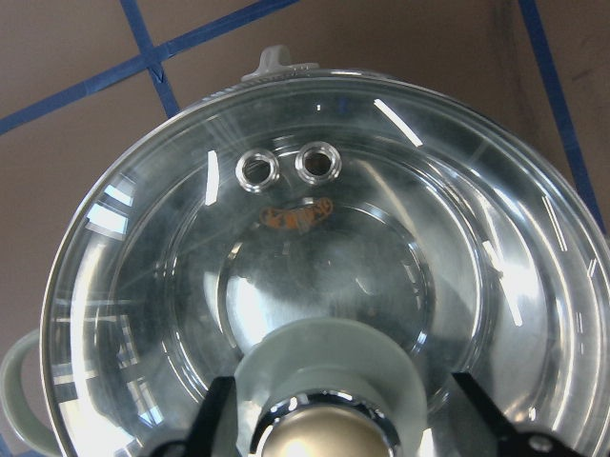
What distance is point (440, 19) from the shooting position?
28.6 centimetres

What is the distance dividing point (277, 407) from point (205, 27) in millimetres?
256

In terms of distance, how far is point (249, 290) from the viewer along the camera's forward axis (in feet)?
0.745

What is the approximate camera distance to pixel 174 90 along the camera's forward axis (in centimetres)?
30.0

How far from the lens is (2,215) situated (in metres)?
0.319

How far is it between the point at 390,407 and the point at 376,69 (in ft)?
0.730

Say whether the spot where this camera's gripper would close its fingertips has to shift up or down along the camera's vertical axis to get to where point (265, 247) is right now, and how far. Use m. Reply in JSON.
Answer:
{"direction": "up", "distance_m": 0.049}

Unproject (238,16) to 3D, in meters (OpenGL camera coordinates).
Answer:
(-0.048, 0.138, -0.290)

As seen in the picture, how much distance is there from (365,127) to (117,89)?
204mm

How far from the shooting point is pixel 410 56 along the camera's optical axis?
0.290 metres

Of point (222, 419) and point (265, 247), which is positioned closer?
point (222, 419)

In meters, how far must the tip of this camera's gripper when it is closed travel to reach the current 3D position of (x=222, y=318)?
0.092

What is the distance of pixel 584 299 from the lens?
6.88 inches

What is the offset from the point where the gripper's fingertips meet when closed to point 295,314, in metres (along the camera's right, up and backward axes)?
(-0.018, 0.014, -0.066)

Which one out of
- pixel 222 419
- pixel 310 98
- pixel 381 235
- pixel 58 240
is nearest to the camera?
pixel 222 419

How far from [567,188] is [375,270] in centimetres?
9.4

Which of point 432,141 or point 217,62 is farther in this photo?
point 217,62

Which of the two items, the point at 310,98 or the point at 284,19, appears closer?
the point at 310,98

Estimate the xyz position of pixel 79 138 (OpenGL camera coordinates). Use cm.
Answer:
(-16.2, 6.1, -30.7)

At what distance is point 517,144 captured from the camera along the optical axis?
16.2 centimetres

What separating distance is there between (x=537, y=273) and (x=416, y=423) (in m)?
0.085

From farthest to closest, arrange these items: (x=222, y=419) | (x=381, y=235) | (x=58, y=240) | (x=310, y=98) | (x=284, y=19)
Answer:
(x=58, y=240), (x=284, y=19), (x=381, y=235), (x=310, y=98), (x=222, y=419)

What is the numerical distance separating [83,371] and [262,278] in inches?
3.52

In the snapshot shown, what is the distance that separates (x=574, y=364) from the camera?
183 mm

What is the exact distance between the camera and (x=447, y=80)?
11.49 inches

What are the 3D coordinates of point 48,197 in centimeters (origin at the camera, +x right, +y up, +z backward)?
(-18.9, 2.0, -31.5)

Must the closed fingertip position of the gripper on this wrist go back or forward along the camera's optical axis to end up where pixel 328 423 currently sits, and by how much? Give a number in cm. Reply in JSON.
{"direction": "back", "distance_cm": 3.8}
